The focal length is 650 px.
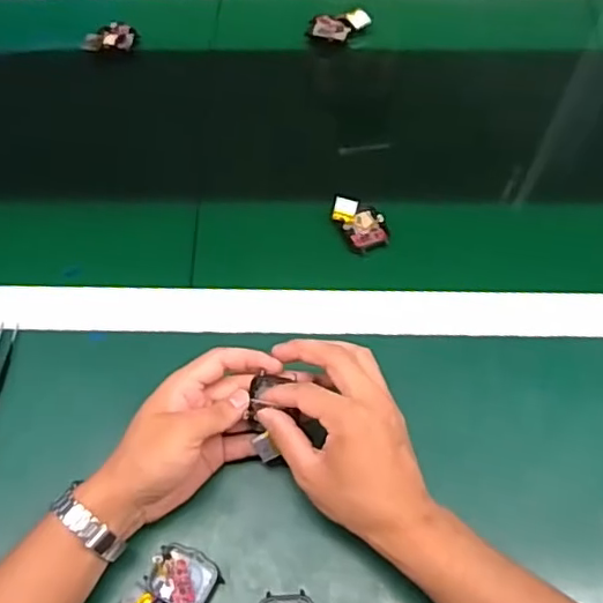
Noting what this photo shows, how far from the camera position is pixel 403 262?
0.622 meters

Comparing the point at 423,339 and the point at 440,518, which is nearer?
the point at 440,518

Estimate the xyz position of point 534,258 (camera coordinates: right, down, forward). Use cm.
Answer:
(20.5, -3.7, 59.0)

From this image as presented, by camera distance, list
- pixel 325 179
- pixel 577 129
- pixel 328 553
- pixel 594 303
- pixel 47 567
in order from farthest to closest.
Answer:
pixel 325 179, pixel 577 129, pixel 594 303, pixel 328 553, pixel 47 567

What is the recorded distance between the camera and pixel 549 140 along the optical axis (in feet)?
3.108

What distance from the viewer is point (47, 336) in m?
0.518

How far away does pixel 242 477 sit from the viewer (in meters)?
0.468

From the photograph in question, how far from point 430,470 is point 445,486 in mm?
16

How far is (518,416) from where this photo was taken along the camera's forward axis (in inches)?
19.58

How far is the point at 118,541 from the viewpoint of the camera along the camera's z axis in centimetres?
40.6

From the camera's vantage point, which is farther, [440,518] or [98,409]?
[98,409]

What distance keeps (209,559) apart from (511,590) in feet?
0.647

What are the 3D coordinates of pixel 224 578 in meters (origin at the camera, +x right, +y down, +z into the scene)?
(-0.053, 0.191, 0.431)

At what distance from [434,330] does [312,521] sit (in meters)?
0.188

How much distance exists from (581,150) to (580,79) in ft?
0.292

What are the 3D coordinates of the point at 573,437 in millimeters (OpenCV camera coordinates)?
(204, 103, 491)

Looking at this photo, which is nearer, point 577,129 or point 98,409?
point 98,409

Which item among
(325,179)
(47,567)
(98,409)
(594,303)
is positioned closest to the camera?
(47,567)

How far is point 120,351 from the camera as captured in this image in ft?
1.697

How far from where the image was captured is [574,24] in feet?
2.473

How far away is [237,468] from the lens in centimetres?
47.1

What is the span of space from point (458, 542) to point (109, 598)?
232 mm

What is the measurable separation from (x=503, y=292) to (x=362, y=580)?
29.1 centimetres
